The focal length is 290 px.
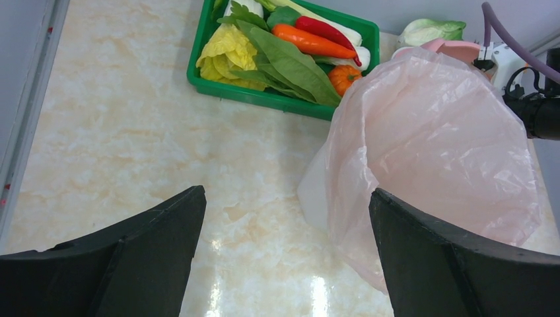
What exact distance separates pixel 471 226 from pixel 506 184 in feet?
0.211

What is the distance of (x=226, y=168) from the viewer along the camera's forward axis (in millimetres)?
514

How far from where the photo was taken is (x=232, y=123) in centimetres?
54.0

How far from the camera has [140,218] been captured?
0.322ft

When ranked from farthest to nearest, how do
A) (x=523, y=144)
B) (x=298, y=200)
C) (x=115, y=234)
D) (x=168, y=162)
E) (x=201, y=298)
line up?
1. (x=298, y=200)
2. (x=168, y=162)
3. (x=201, y=298)
4. (x=523, y=144)
5. (x=115, y=234)

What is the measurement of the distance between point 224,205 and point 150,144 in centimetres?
16.4

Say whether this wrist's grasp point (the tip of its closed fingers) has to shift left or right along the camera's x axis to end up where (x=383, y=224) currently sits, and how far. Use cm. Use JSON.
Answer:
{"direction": "right", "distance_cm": 4.4}

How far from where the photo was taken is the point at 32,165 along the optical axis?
435 millimetres

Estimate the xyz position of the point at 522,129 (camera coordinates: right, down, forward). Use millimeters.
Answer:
(273, -33, 324)

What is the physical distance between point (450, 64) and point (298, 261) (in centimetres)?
37.7

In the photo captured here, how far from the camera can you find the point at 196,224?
0.449 ft

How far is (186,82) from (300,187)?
0.292m

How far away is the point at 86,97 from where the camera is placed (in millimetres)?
484

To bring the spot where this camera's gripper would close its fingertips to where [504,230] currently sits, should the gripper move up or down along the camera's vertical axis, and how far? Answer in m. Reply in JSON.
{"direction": "down", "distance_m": 0.055}

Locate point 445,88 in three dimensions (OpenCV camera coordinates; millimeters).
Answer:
(190, -83, 335)

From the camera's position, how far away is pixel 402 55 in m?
0.305

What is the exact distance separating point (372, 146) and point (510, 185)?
0.170m

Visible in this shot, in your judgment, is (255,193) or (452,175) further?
(255,193)

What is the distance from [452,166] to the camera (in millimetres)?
360

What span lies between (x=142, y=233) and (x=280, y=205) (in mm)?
440

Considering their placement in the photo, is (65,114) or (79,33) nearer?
(65,114)

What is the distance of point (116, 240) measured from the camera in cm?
7.9

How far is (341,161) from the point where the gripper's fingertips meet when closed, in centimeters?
14.7

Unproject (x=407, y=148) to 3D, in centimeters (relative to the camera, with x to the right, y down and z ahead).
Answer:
(17.1, -1.3, 39.6)

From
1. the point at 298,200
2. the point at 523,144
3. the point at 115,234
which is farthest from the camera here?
the point at 298,200

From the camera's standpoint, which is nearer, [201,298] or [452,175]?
[452,175]

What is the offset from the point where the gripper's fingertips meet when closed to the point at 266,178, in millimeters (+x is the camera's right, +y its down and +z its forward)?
(-34, 18, 379)
